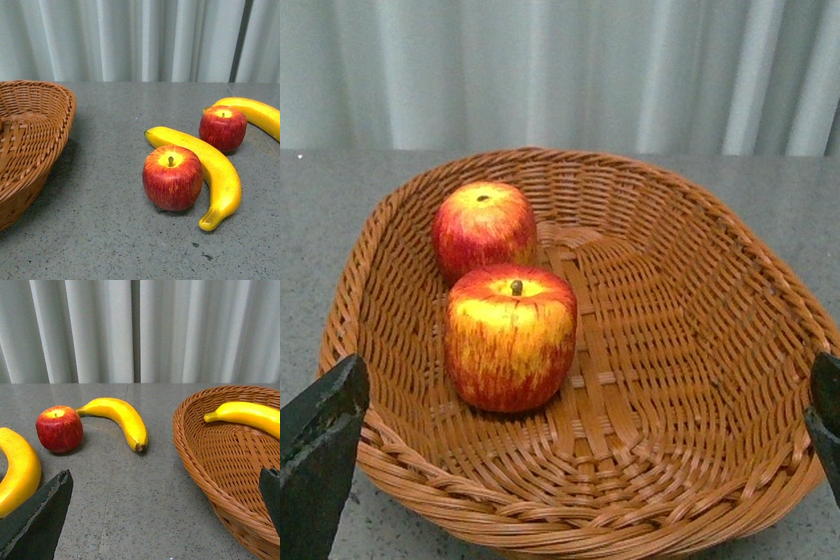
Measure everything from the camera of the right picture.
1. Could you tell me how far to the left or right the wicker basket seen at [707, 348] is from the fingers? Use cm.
right by 9.5 centimetres
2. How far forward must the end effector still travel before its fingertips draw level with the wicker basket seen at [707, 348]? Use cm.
16.4 centimetres
